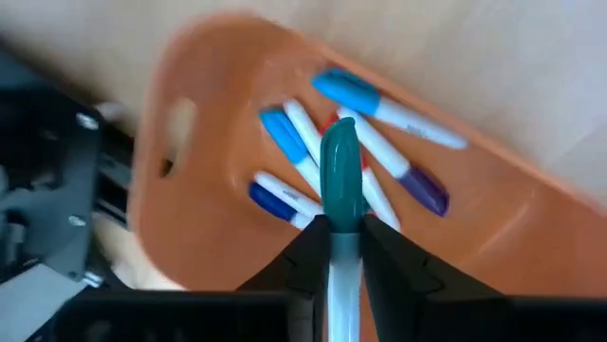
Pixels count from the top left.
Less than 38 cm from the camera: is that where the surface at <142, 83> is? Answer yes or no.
yes

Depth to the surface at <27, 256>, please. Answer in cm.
Looks like 28.5 cm.

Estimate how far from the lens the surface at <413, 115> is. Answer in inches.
The camera is 6.4 in from the surface at <413, 115>.

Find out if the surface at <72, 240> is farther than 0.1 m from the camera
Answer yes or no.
yes

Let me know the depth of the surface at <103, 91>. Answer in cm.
21.9 cm from the camera.

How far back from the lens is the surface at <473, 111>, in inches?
About 6.5 in from the camera.

